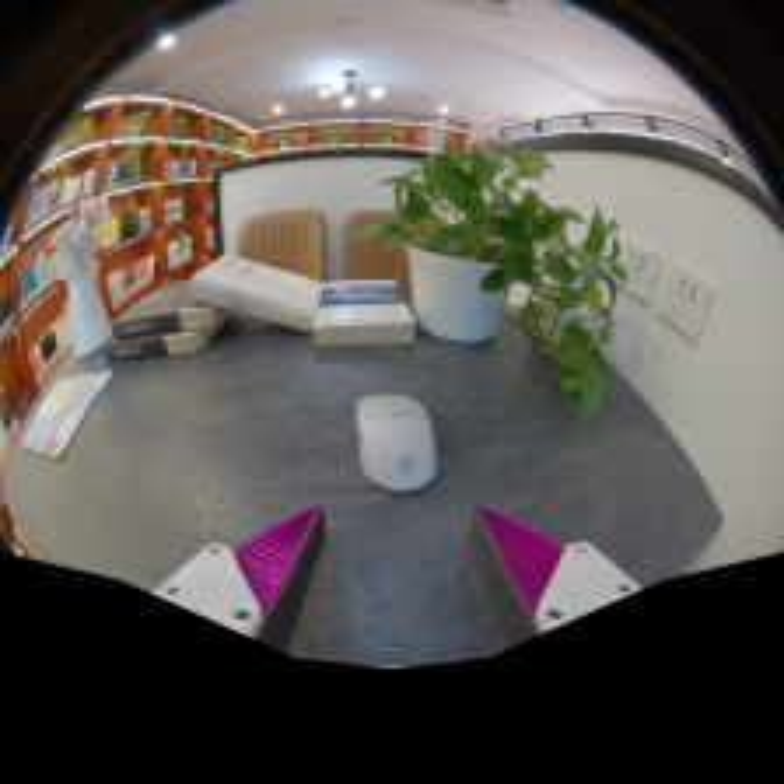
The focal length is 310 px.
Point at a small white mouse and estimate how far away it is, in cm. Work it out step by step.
Position in the image: (397, 432)
Edges: (362, 444), (432, 444)
Apparent size = 432 - 362 = 70 px
Physical size ≈ 5.4 cm
Depth = focal length × physical size / apparent size = 310 × 5.4 / 70 = 23.9 cm
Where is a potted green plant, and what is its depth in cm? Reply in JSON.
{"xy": [470, 225], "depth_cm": 30.3}
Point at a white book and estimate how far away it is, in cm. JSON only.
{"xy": [239, 285], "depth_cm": 39.0}
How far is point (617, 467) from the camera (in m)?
0.250
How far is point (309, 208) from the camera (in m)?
1.174
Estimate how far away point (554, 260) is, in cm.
27.7
